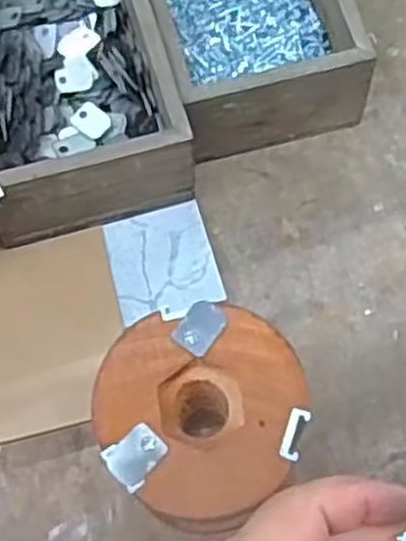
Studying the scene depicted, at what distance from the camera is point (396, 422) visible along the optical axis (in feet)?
1.255

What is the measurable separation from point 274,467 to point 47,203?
0.167 metres

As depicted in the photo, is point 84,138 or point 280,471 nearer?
point 280,471

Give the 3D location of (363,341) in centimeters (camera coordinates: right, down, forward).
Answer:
(8.1, 3.6, 39.8)

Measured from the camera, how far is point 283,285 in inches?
16.12

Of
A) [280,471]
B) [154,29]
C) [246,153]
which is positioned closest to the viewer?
[280,471]

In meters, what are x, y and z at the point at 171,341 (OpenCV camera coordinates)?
(-0.012, 0.027, 0.299)

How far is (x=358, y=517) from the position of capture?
0.774 feet

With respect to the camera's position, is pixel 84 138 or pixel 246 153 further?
pixel 246 153

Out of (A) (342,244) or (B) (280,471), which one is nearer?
(B) (280,471)

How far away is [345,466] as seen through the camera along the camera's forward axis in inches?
14.87

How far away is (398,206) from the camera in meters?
0.425

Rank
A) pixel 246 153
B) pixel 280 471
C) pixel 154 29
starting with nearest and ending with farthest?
pixel 280 471 → pixel 154 29 → pixel 246 153

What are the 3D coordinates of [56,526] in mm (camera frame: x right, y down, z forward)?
(-67, 117, 372)

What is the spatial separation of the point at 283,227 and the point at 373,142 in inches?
2.85

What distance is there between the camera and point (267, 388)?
29.3cm

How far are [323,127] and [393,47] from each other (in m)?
0.077

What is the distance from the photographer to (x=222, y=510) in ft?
0.918

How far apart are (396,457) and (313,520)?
161 mm

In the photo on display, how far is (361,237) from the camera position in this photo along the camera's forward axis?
41.9 centimetres

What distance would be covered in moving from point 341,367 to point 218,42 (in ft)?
0.617

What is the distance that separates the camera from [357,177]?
432mm

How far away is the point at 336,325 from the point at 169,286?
87mm
